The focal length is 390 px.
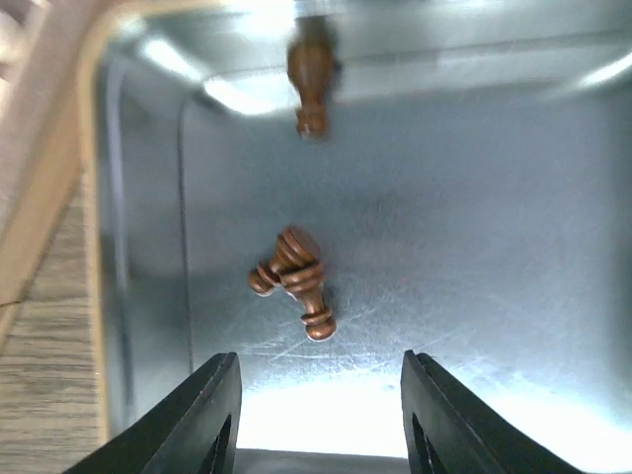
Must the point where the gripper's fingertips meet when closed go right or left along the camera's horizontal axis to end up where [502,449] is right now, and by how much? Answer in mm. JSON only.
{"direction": "right", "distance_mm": 25}

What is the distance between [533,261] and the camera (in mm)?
137

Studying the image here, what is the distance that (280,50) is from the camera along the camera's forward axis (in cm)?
13.1

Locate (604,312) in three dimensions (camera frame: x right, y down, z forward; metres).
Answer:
(0.102, 0.027, 0.134)

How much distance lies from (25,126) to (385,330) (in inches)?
6.03

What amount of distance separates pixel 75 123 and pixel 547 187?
0.586ft

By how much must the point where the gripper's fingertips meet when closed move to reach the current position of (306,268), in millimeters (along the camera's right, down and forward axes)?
(-4, -23, 44)

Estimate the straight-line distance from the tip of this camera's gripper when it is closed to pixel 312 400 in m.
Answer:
0.064

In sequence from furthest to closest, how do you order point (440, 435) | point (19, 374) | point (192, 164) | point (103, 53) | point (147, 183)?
point (19, 374)
point (192, 164)
point (147, 183)
point (103, 53)
point (440, 435)

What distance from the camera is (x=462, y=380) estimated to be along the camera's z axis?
0.142 metres

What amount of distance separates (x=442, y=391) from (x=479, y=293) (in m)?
0.078

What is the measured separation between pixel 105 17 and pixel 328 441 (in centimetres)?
18.1

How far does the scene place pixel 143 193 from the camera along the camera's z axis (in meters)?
0.128

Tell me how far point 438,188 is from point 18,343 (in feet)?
0.643

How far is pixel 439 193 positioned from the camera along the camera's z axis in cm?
14.1

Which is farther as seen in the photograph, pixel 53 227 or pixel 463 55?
pixel 53 227

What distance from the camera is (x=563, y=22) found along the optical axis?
120mm

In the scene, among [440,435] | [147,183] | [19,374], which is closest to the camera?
[440,435]

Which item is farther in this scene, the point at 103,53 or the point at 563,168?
the point at 563,168

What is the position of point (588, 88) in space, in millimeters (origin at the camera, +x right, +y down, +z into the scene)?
(94, -51, 131)

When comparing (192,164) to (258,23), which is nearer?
(258,23)

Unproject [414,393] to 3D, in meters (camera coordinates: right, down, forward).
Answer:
(0.023, 0.036, 0.089)

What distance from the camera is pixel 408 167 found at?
142 millimetres

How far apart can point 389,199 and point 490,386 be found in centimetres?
7.8

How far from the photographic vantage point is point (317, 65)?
0.427ft

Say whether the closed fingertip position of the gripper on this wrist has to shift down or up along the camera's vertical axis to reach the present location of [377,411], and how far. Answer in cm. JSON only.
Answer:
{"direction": "down", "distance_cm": 3.3}

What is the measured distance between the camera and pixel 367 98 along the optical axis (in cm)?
14.3
